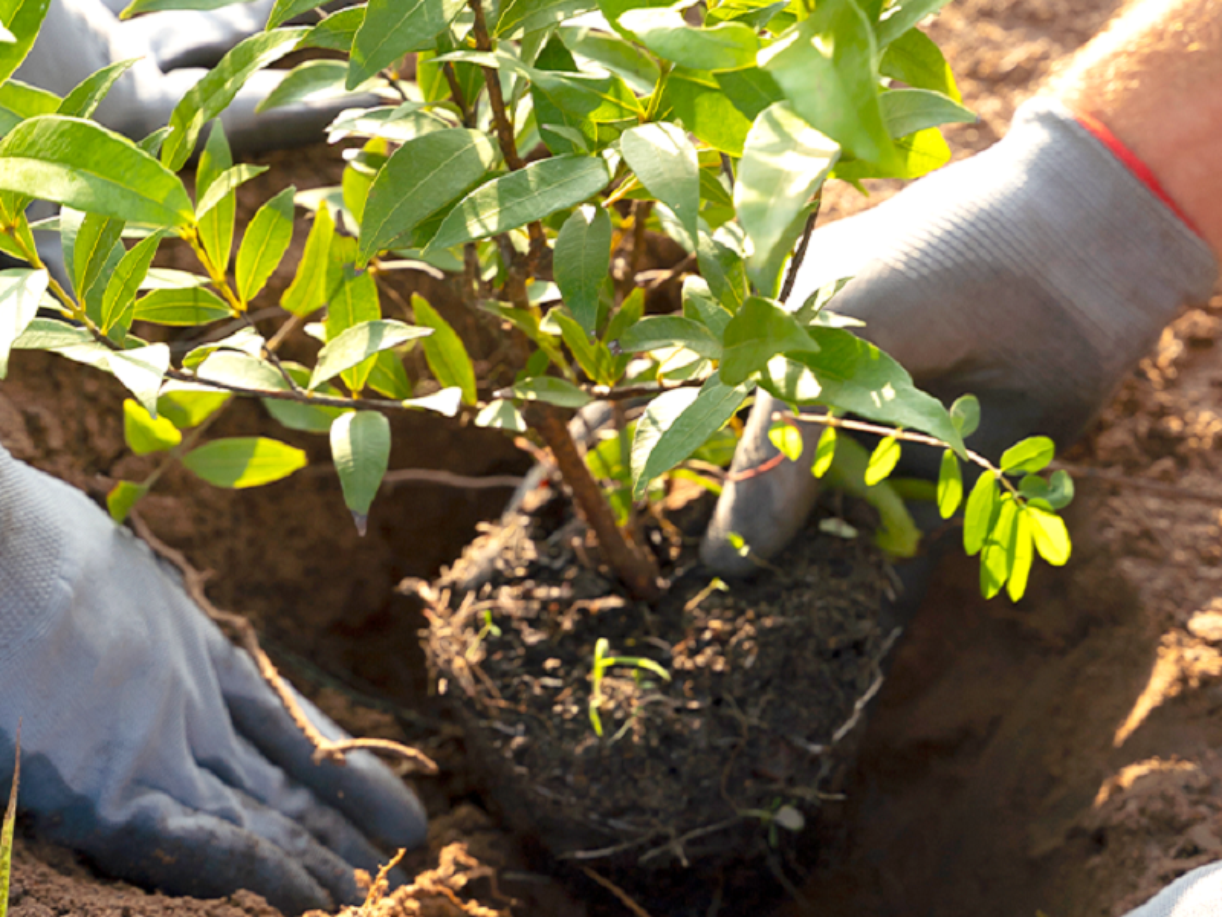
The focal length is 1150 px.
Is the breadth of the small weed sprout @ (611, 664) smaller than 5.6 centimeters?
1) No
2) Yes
2
